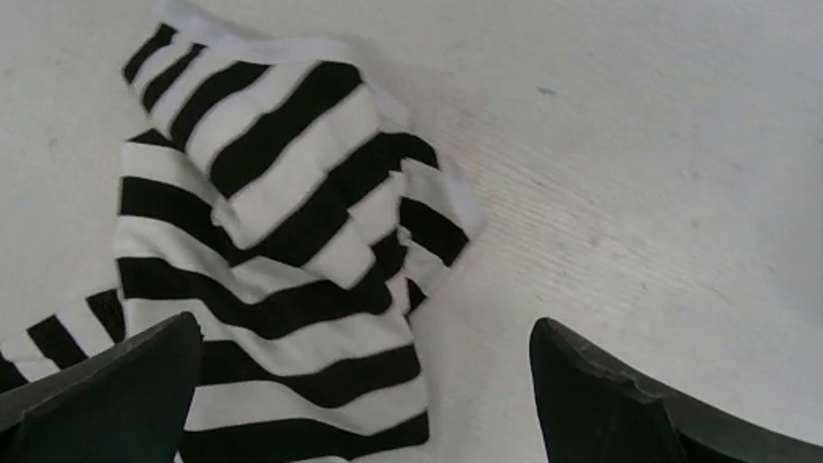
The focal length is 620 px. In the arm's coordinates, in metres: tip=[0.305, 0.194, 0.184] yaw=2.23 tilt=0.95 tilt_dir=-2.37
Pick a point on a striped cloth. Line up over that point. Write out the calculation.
Striped cloth: at (288, 215)
Going straight down, the gripper lands at: (431, 313)
Gap right in the picture ≈ -0.049 m
Gap up in the picture ≈ 0.040 m
Picture right, in the arm's axes = (cos(yaw), sin(yaw)) = (cos(2.23), sin(2.23)) = (-0.612, 0.790)
Picture up, in the arm's axes = (-sin(yaw), cos(yaw)) = (-0.790, -0.612)
Move = gap right · picture right + gap up · picture up = -0.049 · (-0.612, 0.790) + 0.040 · (-0.790, -0.612) = (-0.002, -0.063) m
New position = tip + move = (0.305, 0.194) + (-0.002, -0.063) = (0.303, 0.131) m
Length of the move = √((-0.002)² + (-0.063)²) = 0.063 m
Lined up before moving (within 0.02 m)? 0.063 ≥ 0.02, so no
